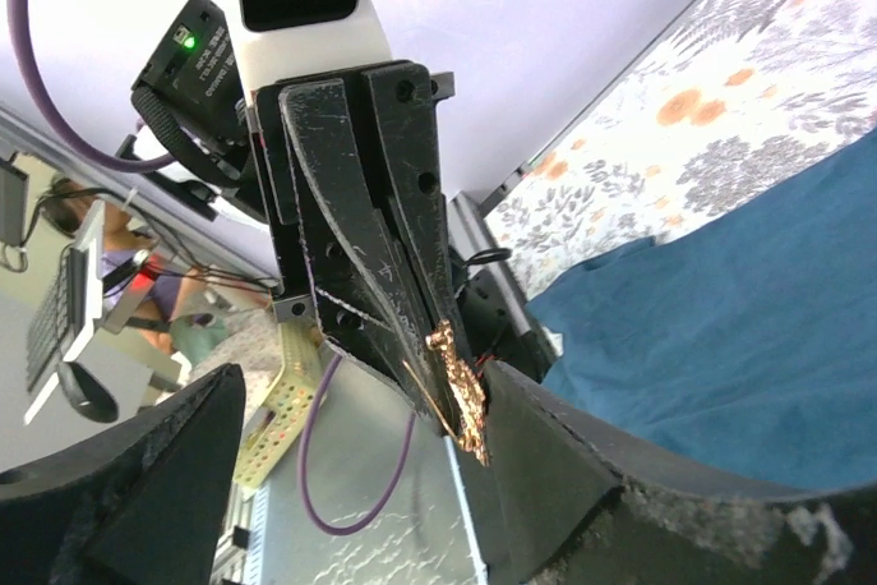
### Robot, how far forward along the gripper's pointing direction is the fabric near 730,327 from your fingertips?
That'd be 14.5 cm.

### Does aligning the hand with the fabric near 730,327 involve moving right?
yes

